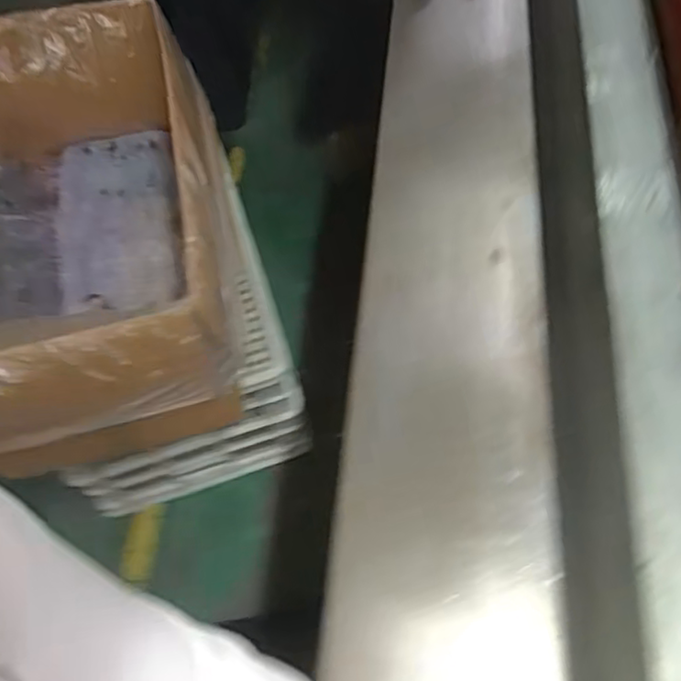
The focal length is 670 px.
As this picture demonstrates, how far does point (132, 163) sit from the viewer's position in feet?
4.270

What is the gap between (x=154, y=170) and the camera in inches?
51.06

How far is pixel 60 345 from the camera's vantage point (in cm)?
81.8

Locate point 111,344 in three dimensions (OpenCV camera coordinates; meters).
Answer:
(-0.269, 0.004, 0.818)

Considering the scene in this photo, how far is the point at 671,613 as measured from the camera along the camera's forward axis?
544 millimetres

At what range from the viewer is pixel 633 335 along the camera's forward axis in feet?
2.201

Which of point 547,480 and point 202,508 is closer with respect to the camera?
point 547,480

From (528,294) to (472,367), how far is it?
13.6 cm

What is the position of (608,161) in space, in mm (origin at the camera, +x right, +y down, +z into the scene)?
(322, -215, 782)

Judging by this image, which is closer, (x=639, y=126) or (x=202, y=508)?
(x=639, y=126)

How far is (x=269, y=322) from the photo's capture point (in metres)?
1.302

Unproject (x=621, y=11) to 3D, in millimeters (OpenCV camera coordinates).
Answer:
(409, -478, 938)

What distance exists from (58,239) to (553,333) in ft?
2.906

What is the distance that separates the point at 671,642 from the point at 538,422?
0.312 m

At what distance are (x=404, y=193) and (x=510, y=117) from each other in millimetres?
256

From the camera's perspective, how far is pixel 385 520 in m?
0.778

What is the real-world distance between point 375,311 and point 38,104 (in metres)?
0.779

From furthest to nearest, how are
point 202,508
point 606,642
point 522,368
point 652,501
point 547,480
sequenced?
point 202,508 → point 522,368 → point 547,480 → point 606,642 → point 652,501

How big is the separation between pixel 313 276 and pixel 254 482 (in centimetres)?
72.9

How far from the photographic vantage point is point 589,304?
0.818 m

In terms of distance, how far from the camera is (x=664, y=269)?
0.705m

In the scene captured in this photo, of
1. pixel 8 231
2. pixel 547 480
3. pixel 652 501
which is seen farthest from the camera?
pixel 8 231

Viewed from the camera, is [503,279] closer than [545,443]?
No
